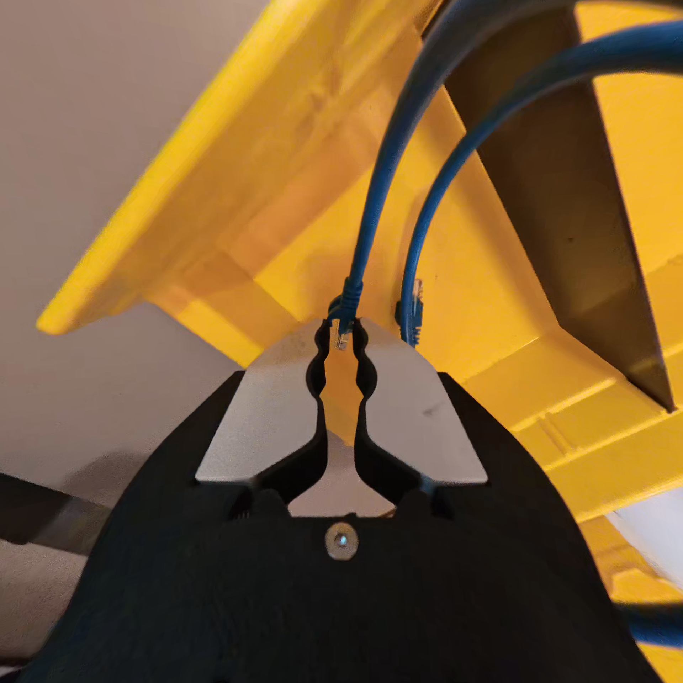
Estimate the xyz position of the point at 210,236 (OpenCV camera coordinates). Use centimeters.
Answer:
(-5.1, -4.1, 11.1)

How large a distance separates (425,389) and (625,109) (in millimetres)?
173

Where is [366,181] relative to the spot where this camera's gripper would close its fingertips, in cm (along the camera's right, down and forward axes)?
(1.2, -7.3, 0.1)

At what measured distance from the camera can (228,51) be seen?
119mm

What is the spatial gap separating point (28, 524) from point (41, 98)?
0.51m

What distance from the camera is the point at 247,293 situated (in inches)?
6.11

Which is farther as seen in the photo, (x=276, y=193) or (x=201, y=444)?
(x=276, y=193)

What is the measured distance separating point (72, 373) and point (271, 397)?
0.669ft

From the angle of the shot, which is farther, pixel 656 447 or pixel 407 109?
pixel 656 447

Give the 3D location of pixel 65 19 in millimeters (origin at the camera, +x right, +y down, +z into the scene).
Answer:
(-108, -126, 112)

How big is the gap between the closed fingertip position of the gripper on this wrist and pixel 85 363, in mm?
186

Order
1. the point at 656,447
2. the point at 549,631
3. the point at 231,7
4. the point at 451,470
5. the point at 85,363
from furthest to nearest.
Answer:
1. the point at 85,363
2. the point at 656,447
3. the point at 231,7
4. the point at 451,470
5. the point at 549,631

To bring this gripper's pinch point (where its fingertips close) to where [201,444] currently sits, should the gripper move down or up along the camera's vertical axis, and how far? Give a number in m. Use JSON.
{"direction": "down", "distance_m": 0.033}

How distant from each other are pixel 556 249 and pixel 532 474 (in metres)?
0.12

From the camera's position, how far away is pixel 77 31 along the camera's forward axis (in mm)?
114

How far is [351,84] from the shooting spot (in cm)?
9.3

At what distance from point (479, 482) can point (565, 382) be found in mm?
155

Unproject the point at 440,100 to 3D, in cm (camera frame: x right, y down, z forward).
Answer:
(4.4, -10.7, 12.8)

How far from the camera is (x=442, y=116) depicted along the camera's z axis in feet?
0.43

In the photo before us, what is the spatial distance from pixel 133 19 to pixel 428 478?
0.19 m

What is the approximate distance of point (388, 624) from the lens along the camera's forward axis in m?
0.04

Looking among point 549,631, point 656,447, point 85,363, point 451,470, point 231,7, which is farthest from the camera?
point 85,363

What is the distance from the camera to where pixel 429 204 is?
0.453 feet

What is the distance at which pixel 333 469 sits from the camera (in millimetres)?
281

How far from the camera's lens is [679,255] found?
177 mm

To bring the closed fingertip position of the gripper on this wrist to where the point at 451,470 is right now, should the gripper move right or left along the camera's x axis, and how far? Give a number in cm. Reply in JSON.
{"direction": "right", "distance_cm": 2.5}

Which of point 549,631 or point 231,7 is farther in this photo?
point 231,7
